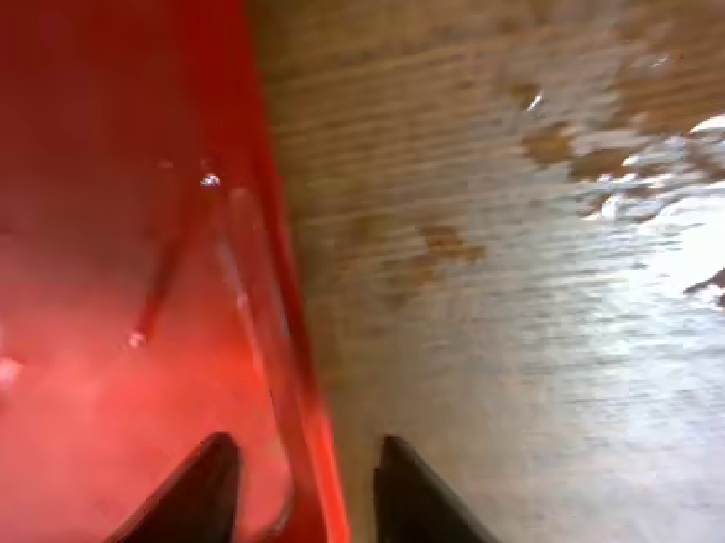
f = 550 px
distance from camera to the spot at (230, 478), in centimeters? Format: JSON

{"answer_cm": 8.3}

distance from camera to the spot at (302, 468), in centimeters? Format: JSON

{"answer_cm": 13.9}

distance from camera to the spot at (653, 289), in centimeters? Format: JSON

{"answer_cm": 11.5}

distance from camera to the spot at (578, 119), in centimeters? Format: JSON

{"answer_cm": 9.9}

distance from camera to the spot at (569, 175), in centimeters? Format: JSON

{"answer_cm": 10.4}

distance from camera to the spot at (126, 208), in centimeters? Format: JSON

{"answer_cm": 10.9}

